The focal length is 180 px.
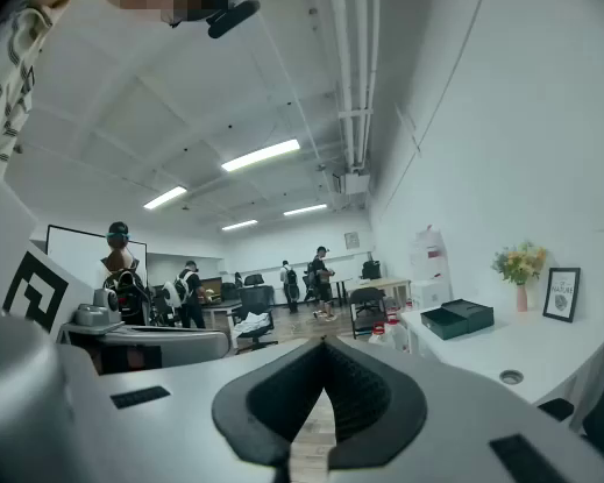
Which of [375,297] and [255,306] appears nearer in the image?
[375,297]

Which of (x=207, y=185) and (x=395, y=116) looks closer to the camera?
(x=395, y=116)

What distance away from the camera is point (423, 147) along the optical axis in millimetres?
1314

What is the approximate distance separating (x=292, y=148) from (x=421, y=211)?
1.852 meters

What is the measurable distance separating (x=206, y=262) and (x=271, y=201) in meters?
2.826

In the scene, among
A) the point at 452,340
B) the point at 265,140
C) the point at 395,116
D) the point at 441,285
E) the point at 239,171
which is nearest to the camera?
the point at 452,340

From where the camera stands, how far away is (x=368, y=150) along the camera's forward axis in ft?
10.390

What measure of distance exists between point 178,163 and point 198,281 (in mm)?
2469

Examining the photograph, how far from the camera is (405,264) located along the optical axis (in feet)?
8.153

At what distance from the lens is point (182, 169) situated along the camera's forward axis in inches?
133.31

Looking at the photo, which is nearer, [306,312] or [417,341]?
[417,341]

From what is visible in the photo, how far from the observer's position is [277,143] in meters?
2.231

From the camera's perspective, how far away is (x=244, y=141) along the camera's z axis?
9.943ft

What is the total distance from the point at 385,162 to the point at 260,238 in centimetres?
412.5

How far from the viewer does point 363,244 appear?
4899 millimetres

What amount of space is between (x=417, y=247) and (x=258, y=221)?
4722 mm

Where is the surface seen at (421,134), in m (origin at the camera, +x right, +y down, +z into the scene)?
(1.073, -1.007, 1.263)

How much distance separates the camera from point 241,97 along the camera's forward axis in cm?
211.9

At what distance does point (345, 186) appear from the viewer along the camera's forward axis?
3.740 metres

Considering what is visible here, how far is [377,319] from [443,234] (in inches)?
49.07

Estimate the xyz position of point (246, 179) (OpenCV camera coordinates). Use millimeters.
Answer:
(-1347, -1467, 4070)

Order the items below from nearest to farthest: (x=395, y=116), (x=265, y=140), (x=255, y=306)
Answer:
(x=395, y=116)
(x=255, y=306)
(x=265, y=140)

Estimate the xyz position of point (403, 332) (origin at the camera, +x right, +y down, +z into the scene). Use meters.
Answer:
(0.965, 0.887, 1.418)
